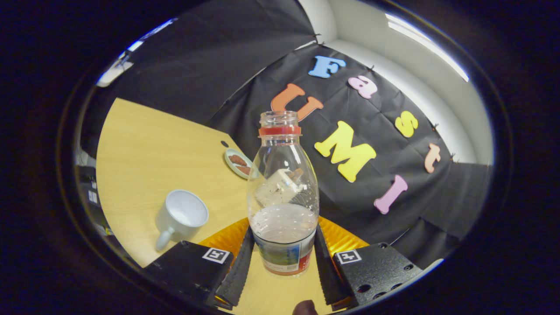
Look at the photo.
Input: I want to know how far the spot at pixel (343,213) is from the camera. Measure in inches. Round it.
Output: 31 inches
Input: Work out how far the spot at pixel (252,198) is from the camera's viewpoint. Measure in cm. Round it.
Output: 10 centimeters
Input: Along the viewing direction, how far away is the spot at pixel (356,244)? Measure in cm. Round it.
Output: 8 centimeters
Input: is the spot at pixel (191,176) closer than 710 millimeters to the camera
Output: yes
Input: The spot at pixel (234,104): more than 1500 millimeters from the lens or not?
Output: no
